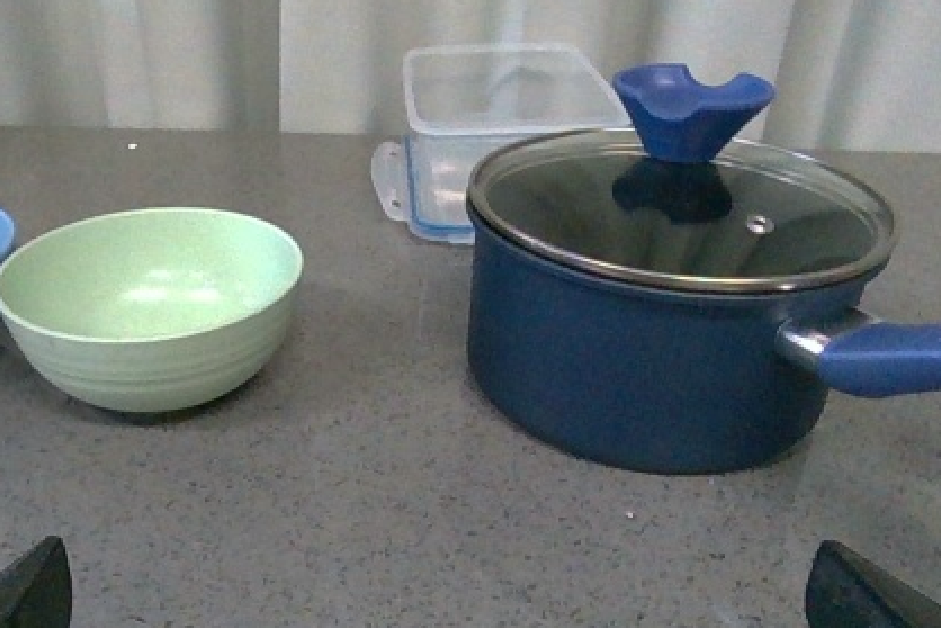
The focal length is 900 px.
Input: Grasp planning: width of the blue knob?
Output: About 4.6 centimeters across.
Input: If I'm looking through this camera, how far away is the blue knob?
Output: It's 33.6 centimeters away.
